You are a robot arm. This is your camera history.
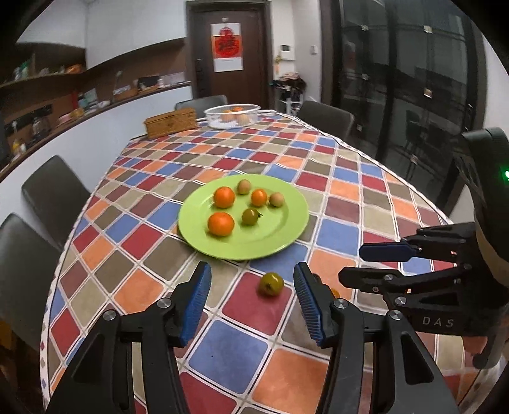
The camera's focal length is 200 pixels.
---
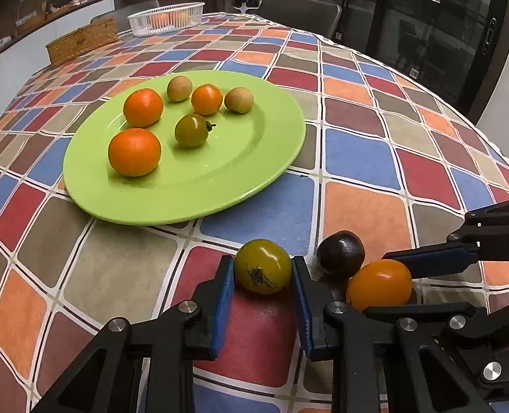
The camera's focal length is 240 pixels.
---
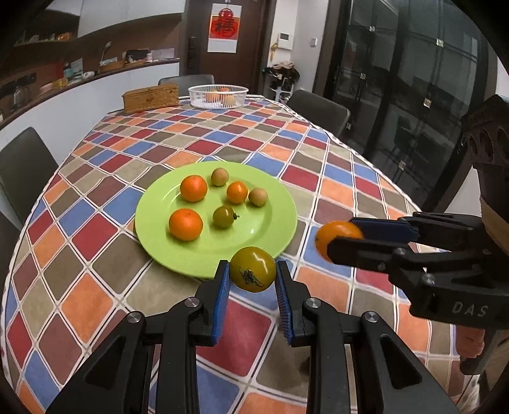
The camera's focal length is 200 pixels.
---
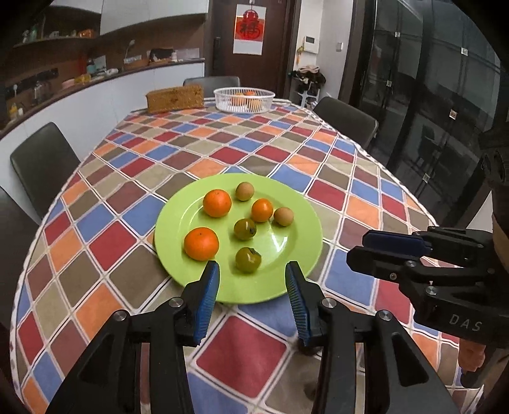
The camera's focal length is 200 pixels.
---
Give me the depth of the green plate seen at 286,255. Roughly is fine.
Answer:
about 24 cm
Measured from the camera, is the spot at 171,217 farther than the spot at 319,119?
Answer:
no
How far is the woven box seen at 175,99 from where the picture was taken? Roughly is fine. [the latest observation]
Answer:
about 68 cm
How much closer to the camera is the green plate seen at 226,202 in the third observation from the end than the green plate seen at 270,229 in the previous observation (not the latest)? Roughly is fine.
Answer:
11 cm
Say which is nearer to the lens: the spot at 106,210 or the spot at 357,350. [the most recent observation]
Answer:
the spot at 357,350
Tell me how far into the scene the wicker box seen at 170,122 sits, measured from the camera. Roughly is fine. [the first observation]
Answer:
about 80 cm
